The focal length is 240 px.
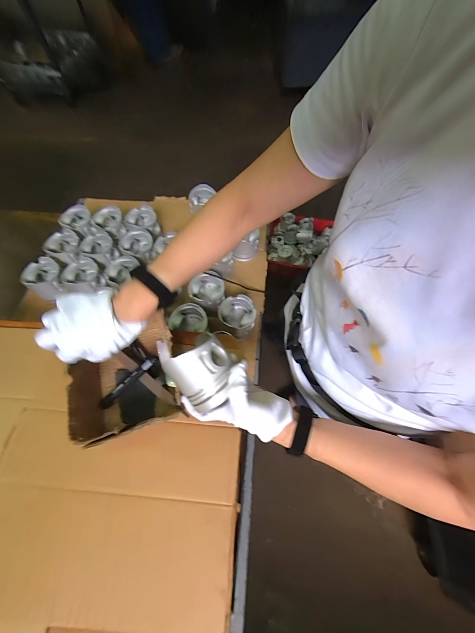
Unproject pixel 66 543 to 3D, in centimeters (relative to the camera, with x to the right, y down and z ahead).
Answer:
(-26.9, 35.7, 37.9)

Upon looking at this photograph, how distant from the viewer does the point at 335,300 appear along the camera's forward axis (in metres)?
0.297

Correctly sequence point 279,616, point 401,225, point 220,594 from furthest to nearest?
point 279,616
point 220,594
point 401,225

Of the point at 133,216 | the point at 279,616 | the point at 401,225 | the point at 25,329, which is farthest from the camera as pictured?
the point at 279,616

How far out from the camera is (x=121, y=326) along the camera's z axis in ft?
1.061

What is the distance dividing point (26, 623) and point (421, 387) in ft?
1.982

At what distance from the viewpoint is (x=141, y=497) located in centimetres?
40.9

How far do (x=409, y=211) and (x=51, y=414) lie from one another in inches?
24.22

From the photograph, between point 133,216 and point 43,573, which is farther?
point 133,216

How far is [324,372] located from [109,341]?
30.9cm

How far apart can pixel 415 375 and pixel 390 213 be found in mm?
134

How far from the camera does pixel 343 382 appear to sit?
339mm

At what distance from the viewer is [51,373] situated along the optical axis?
49.5 cm

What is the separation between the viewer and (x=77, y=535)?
0.384 metres

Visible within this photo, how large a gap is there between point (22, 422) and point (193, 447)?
0.327 metres

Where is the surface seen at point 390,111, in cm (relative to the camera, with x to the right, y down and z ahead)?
(11.6, -15.6, 18.3)

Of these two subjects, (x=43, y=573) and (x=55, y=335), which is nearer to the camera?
(x=55, y=335)

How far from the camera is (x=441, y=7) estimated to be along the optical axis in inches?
5.69

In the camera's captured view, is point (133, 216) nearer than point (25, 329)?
No

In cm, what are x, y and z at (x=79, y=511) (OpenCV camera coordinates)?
(-25.9, 32.0, 39.5)

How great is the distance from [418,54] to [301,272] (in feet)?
3.729

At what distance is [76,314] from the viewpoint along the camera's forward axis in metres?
0.323

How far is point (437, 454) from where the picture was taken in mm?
289
